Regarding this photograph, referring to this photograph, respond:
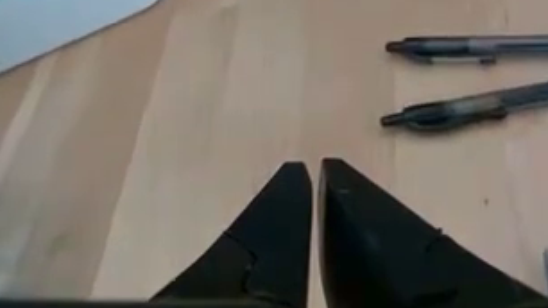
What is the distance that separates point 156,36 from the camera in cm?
36.5

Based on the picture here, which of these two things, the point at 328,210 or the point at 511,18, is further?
the point at 511,18

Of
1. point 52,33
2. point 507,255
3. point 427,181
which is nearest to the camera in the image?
point 507,255

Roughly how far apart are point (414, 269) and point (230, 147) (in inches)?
9.23

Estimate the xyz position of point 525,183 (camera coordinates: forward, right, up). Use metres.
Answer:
(0.247, 0.104, -0.012)

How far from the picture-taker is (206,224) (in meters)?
0.278

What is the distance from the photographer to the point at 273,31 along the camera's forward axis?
339 millimetres

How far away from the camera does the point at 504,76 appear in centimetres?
27.9

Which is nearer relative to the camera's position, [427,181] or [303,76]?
[427,181]

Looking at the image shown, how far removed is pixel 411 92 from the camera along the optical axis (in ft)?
0.945

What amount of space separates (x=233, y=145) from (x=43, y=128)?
0.416 feet

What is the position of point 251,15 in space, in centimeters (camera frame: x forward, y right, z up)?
(35.2, -1.4, 8.6)

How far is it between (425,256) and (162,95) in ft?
0.915

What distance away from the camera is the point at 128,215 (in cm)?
29.2

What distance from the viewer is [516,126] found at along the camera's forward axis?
0.263 metres

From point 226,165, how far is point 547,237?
0.146 meters

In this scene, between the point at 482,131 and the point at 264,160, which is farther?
the point at 264,160

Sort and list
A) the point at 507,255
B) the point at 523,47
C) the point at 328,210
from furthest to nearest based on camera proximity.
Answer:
1. the point at 523,47
2. the point at 507,255
3. the point at 328,210

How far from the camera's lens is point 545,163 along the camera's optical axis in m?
0.250

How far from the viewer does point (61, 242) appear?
0.964 ft

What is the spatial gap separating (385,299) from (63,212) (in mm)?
270

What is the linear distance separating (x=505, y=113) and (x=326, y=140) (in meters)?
0.083

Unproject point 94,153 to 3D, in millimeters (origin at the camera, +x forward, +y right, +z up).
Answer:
(322, -101, 1)
